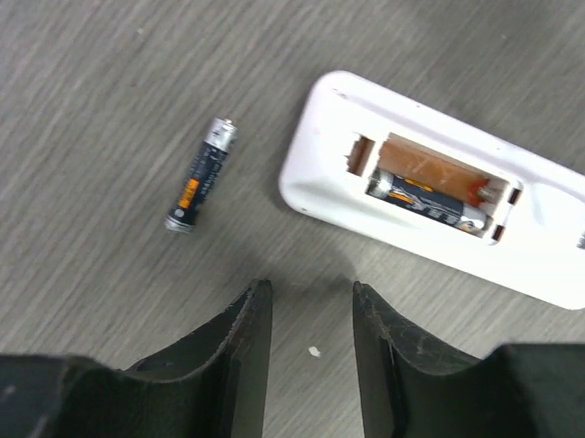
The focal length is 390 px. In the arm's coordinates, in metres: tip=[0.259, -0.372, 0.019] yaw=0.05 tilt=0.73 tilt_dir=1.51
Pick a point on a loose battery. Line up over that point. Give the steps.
Loose battery: pixel (201, 175)
Where the gripper would land: (311, 286)
Gap right in the picture ≈ -0.038 m
Gap up in the picture ≈ 0.042 m
Picture right, in the arm's axes = (cos(yaw), sin(yaw)) = (cos(0.05), sin(0.05)) = (0.999, 0.050)
Picture up, in the arm's axes = (-sin(yaw), cos(yaw)) = (-0.050, 0.999)
Move = gap right × picture right + gap up × picture up = -0.038 × (0.999, 0.050) + 0.042 × (-0.050, 0.999) = (-0.040, 0.040) m
Target = tip + move = (0.259, -0.372) + (-0.040, 0.040) = (0.219, -0.332) m
Length of the move = √((-0.040)² + 0.040²) = 0.057 m
Lined up before the move (within 0.02 m)? 0.057 ≥ 0.02, so no
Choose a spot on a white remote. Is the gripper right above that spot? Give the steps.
White remote: pixel (562, 249)
Where the gripper would land: (311, 286)
Gap right in the picture ≈ 0.093 m
Gap up in the picture ≈ 0.015 m
Picture right, in the arm's axes = (cos(yaw), sin(yaw)) = (cos(0.05), sin(0.05)) = (0.999, 0.050)
Picture up, in the arm's axes = (-sin(yaw), cos(yaw)) = (-0.050, 0.999)
Move = gap right × picture right + gap up × picture up = 0.093 × (0.999, 0.050) + 0.015 × (-0.050, 0.999) = (0.092, 0.020) m
Target = tip + move = (0.259, -0.372) + (0.092, 0.020) = (0.351, -0.352) m
Length of the move = √(0.092² + 0.020²) = 0.094 m
Lined up (within 0.02 m)? 0.094 ≥ 0.02, so no
